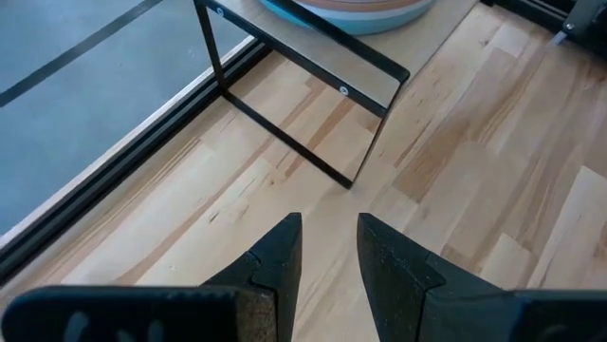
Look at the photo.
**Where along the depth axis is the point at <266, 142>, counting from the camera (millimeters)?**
~371mm

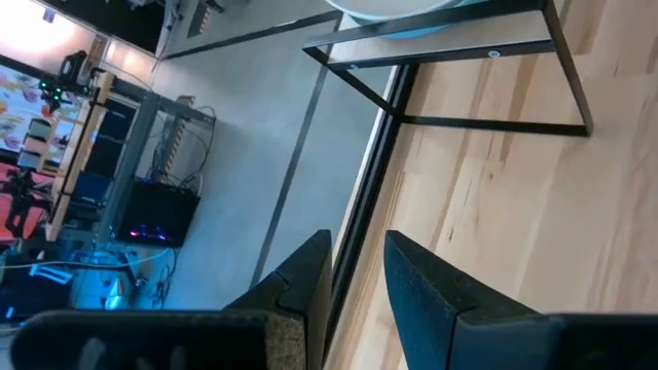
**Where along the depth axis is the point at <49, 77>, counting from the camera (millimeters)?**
~2560mm

